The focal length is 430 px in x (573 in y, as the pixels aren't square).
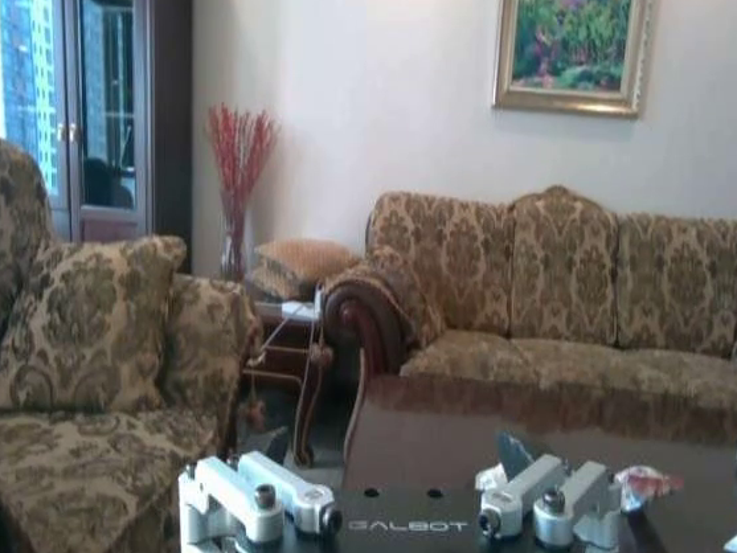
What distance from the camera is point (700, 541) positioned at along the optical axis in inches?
25.61

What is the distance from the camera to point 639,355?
198.8 centimetres

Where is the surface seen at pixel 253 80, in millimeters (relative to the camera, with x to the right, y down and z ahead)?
(-697, -890, 2641)

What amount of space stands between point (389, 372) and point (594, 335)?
114.2cm

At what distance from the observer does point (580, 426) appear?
1.034 meters

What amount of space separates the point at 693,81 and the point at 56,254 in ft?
10.012

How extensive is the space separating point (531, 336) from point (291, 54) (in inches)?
71.89

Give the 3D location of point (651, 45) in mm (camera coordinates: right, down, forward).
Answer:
(1580, -965, 2414)

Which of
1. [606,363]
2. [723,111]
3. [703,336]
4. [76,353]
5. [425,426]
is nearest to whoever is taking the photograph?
[425,426]

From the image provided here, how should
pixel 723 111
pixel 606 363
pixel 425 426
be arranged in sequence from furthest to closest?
pixel 723 111 → pixel 606 363 → pixel 425 426

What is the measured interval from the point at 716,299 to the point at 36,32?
3.646m

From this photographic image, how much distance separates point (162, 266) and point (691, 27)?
2.823 metres

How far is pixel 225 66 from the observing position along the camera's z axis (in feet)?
8.698

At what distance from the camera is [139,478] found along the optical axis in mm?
856

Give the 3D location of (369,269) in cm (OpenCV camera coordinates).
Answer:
(0.5, -2.3, 187.3)

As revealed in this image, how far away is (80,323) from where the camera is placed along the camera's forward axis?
1123 millimetres

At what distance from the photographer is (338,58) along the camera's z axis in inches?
101.78

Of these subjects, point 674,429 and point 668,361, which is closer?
point 674,429

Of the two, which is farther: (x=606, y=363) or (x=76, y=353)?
(x=606, y=363)

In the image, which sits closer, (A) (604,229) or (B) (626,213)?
(A) (604,229)

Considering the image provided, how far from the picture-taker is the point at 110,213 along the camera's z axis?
2.313 metres

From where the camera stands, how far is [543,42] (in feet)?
8.065

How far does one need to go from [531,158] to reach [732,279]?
108.5cm
